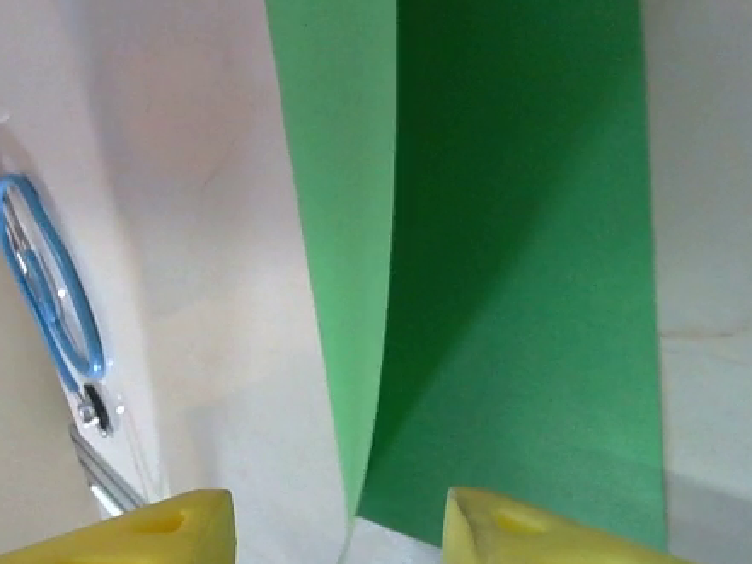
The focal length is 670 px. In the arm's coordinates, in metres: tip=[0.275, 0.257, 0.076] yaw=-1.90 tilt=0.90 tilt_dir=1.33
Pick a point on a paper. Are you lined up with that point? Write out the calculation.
Paper: pixel (522, 215)
Where the gripper would land if lowered straight down: (607, 350)
Gap right in the picture ~ -0.024 m
Gap up in the picture ~ 0.019 m
Picture right, in the arm's axes = (cos(yaw), sin(yaw)) = (cos(-1.90), sin(-1.90)) = (-0.323, -0.946)
Picture up, in the arm's axes = (-sin(yaw), cos(yaw)) = (0.946, -0.323)
Move = gap right * picture right + gap up * picture up = -0.024 * (-0.323, -0.946) + 0.019 * (0.946, -0.323) = (0.026, 0.017) m
Goal = tip + move = (0.275, 0.257) + (0.026, 0.017) = (0.301, 0.274) m
Distance to move = sqrt(0.026**2 + 0.017**2) = 0.031 m
Lined up (within 0.02 m)? 0.031 >= 0.02, so no
